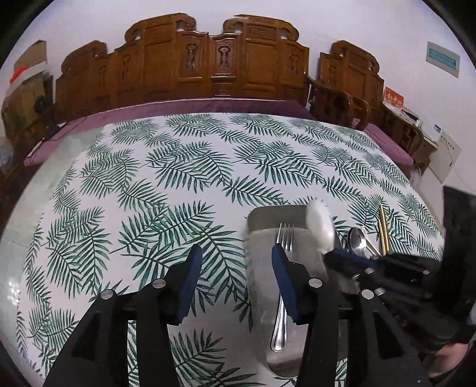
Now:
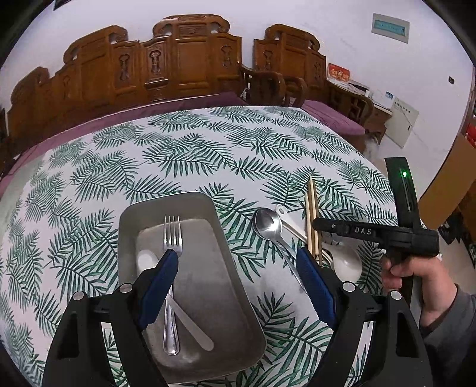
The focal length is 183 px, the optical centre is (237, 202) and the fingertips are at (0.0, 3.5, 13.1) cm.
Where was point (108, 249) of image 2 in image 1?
[210, 246]
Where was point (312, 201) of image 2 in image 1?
[384, 227]
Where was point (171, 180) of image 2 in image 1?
[272, 186]
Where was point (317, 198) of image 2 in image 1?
[386, 225]
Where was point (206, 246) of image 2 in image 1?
[311, 255]
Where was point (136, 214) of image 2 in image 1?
[258, 216]
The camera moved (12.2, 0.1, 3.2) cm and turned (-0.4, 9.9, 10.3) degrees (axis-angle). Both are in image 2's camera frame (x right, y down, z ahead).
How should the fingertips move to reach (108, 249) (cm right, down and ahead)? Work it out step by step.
Same point in image 1: (210, 246)
Lens distortion: too large to triangulate
Depth by eye ≈ 21.6 cm
Right of the camera ≈ -19.3 cm
Down from the camera ≈ 7.0 cm
Offset = (right, down, depth) - fingertips = (-19.3, 7.0, 21.6) - (0.0, 3.5, 13.1) = (-19.3, 3.5, 8.5) cm
Would the fingertips close on that exact spot? no
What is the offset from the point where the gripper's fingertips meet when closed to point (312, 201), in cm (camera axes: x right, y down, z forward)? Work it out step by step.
Same point in image 1: (384, 227)
Lens distortion: too large to triangulate
Depth by eye ≈ 30.2 cm
Right of the camera ≈ 13.0 cm
Down from the camera ≈ -0.2 cm
Offset = (right, down, depth) - fingertips = (13.0, -0.2, 30.2) - (0.0, 3.5, 13.1) = (13.0, -3.7, 17.1) cm
Would the fingertips close on that exact spot? no
